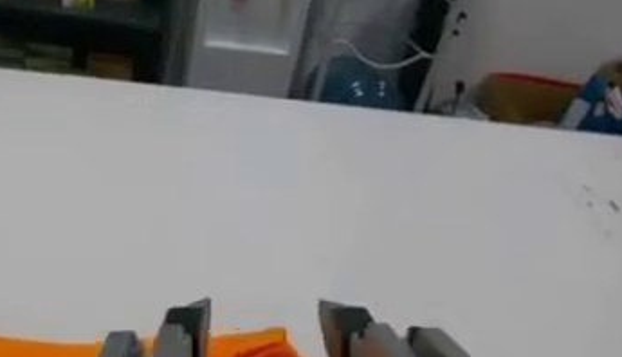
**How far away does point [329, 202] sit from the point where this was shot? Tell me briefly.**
From the lens, point [329, 202] is about 19.7 inches away.

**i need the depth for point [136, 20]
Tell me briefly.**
The image puts point [136, 20] at a depth of 61.9 inches.

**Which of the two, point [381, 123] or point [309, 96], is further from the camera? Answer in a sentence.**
Between point [381, 123] and point [309, 96], the more distant from the lens is point [309, 96].

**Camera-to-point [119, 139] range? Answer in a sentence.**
Relative to the camera, point [119, 139] sits at a depth of 19.6 inches.

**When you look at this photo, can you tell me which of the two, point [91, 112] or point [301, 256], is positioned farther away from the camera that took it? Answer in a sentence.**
In terms of distance to the camera, between point [91, 112] and point [301, 256] the larger belongs to point [91, 112].

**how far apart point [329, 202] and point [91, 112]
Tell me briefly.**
The distance from point [329, 202] to point [91, 112] is 9.0 inches.

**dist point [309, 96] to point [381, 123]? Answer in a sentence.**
Point [381, 123] lies at a distance from point [309, 96] of about 46.0 inches.

